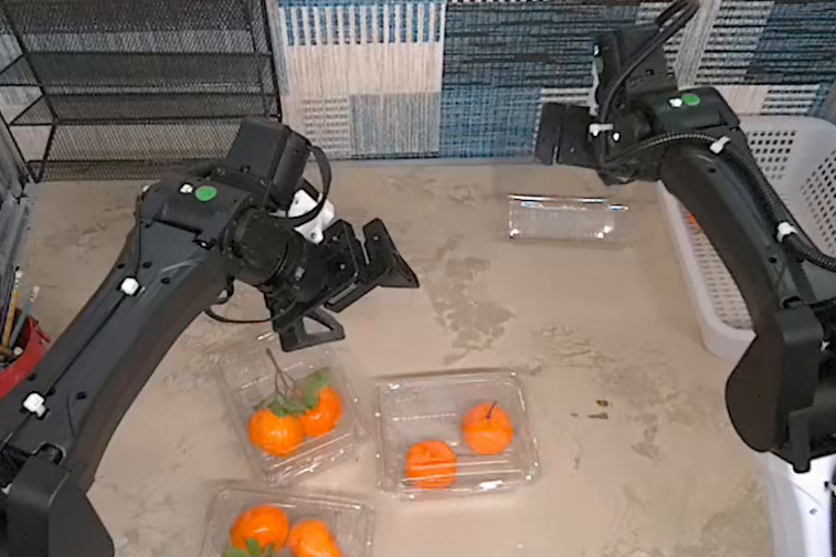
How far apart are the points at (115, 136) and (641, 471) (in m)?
0.837
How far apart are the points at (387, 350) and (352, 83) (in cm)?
38.2
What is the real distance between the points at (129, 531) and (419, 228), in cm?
53.4
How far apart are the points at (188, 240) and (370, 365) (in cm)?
50.2
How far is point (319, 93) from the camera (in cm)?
117.8
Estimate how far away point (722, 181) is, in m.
0.667
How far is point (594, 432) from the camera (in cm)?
96.5
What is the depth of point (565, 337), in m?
1.041
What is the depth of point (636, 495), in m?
0.916
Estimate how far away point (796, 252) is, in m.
0.607
